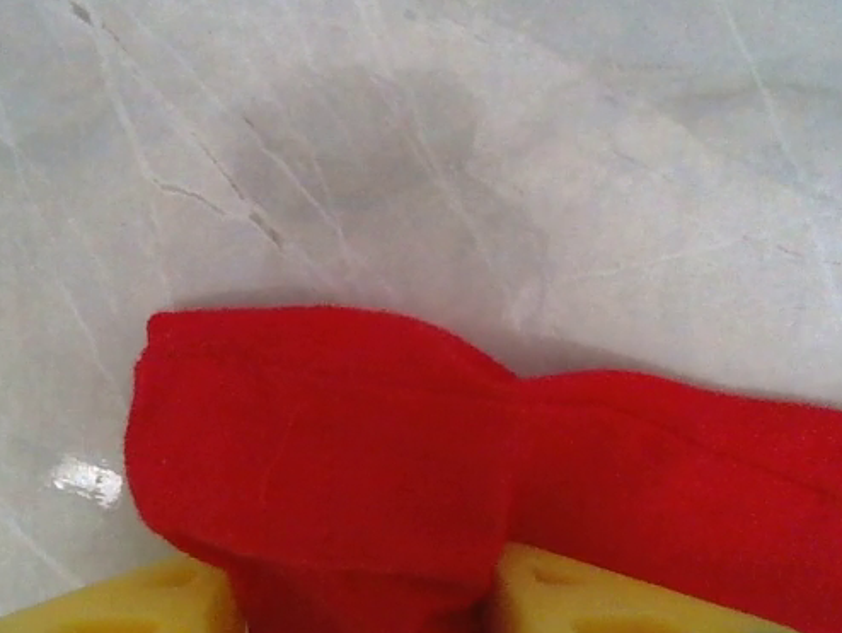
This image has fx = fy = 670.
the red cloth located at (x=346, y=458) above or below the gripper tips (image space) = above
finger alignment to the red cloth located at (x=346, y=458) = 0.2 centimetres left, then 2.5 centimetres up
